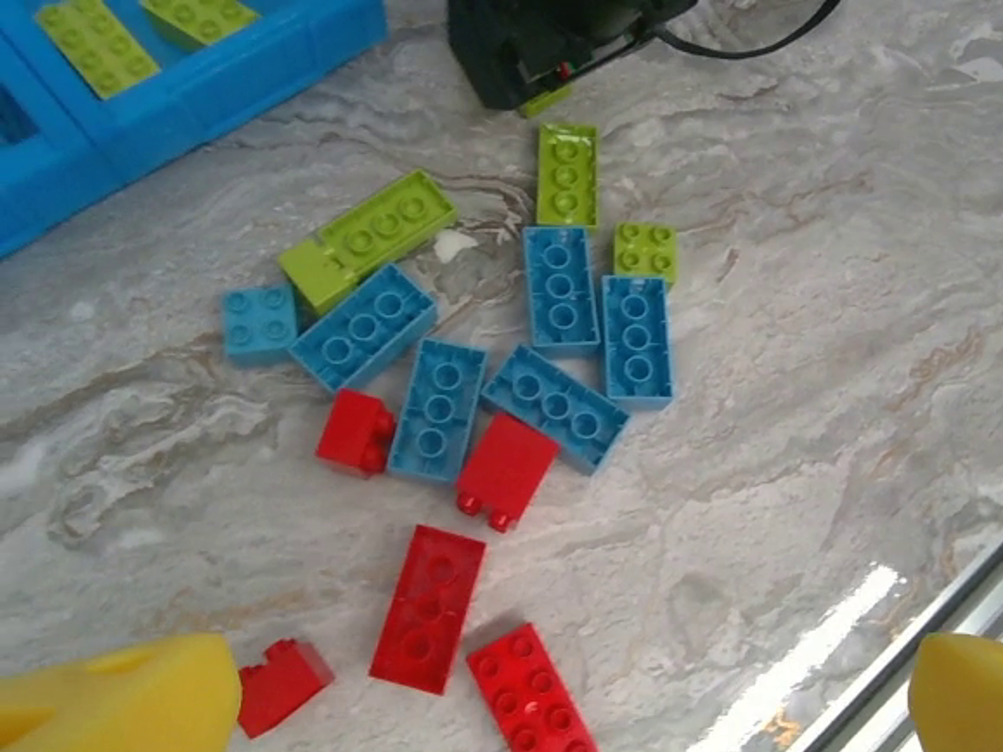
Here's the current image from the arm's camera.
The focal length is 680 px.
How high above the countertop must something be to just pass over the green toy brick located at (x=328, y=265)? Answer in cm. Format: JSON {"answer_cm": 3.2}
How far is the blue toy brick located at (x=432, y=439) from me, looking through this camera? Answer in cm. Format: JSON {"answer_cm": 30.5}
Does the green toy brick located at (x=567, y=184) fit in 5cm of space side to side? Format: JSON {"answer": true}
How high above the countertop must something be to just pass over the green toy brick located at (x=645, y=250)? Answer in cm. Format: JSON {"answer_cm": 2.3}
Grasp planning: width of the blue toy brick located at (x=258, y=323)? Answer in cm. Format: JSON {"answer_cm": 3.1}
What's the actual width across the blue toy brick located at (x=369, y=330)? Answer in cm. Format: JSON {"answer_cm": 3.6}
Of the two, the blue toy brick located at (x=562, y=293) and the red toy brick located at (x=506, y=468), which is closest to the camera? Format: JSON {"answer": "red toy brick"}
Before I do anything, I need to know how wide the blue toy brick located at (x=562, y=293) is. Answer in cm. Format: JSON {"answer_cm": 3.2}
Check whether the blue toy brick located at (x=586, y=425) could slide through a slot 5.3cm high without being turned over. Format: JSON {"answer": true}
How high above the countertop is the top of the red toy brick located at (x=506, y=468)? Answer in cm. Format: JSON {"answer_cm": 3.1}
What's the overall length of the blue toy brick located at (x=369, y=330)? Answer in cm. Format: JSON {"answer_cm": 6.3}
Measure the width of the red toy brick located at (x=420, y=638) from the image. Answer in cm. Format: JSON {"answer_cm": 3.0}
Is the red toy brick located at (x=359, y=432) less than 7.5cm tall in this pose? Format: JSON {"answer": true}
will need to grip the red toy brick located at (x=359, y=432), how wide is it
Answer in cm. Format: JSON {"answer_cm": 2.7}
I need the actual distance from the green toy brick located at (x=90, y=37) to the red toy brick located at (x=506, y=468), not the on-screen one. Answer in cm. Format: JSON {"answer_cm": 30.4}
